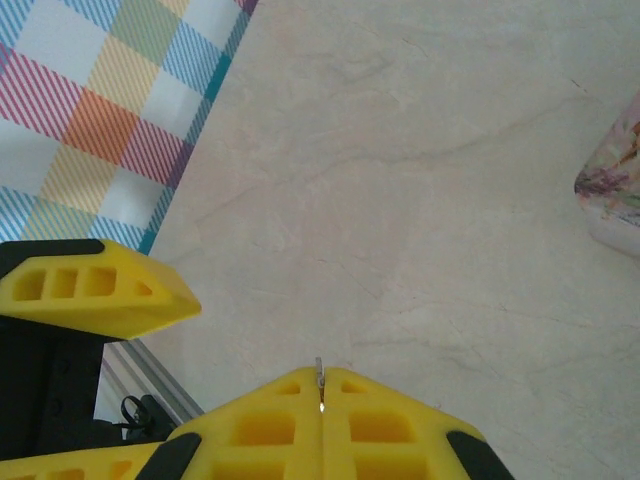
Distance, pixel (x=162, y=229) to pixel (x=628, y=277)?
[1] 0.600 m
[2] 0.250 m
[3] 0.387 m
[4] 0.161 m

1

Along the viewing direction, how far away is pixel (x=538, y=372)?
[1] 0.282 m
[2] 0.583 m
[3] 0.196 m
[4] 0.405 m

1

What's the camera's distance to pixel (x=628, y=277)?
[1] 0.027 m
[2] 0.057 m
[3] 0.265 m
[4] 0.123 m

3

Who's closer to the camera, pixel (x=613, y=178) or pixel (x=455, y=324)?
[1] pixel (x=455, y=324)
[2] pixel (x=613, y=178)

2

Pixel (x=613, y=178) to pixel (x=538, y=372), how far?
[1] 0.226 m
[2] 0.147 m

2

